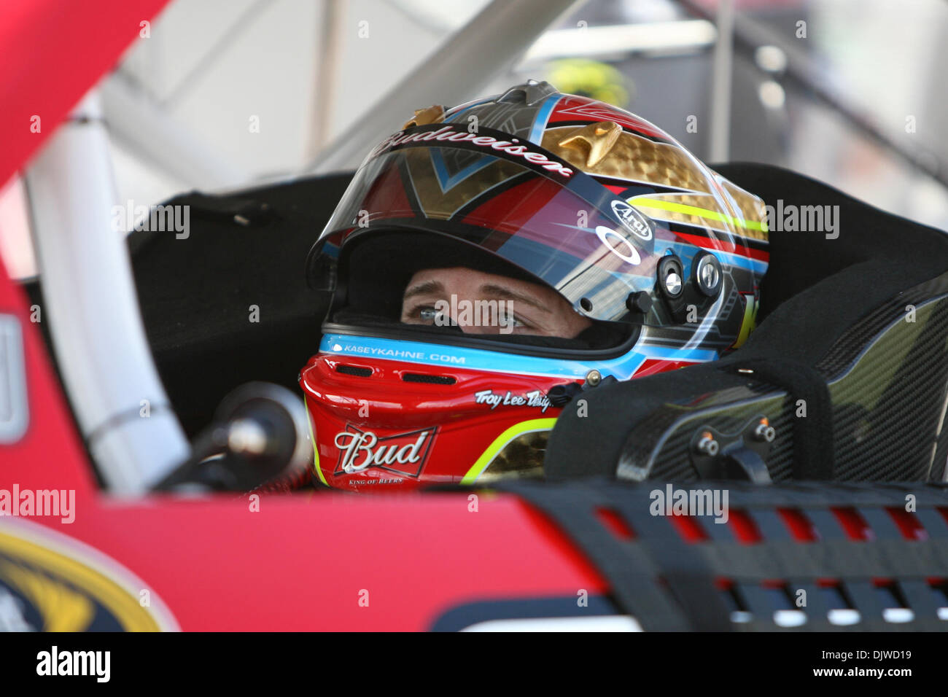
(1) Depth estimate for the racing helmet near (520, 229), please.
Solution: 114.6 cm
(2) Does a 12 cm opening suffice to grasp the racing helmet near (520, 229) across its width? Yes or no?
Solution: no
